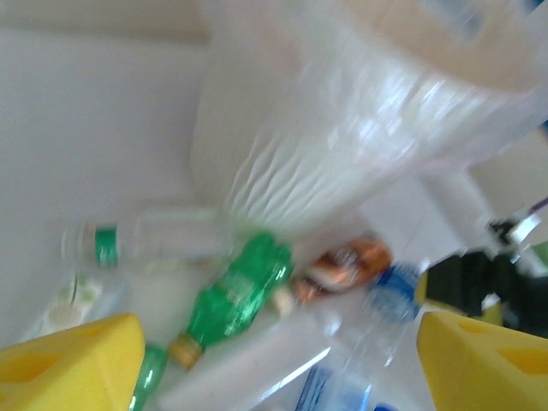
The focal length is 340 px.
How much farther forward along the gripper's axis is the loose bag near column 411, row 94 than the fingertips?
Around 12.4 centimeters.
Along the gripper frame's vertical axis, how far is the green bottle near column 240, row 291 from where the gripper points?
14.9 centimeters down.
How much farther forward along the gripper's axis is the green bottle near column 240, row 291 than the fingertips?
Around 19.3 centimeters.
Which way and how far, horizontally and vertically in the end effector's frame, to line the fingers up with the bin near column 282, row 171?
0.4 centimeters right, then 2.6 centimeters down.
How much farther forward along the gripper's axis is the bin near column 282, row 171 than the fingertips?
Around 20.0 centimeters.
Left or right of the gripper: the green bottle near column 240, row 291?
Left.
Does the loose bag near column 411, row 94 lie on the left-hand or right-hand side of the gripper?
Right.
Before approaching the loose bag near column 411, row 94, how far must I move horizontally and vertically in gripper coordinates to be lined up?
7.3 centimeters right, then 4.7 centimeters up.
